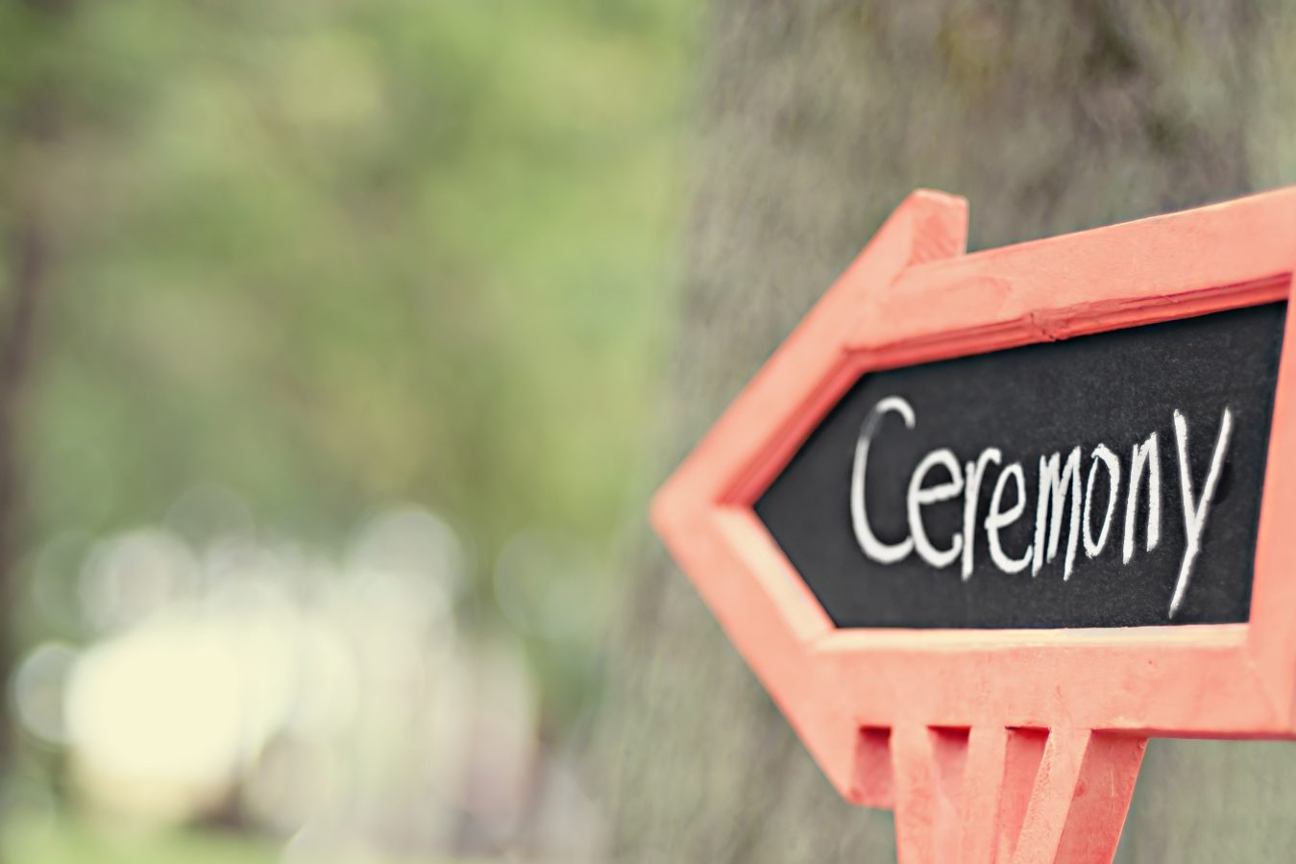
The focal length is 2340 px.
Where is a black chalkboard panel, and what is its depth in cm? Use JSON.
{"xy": [1052, 473], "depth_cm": 92.7}
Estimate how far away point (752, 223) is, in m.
1.31
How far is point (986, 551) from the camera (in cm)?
94.8
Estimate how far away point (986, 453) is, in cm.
95.3
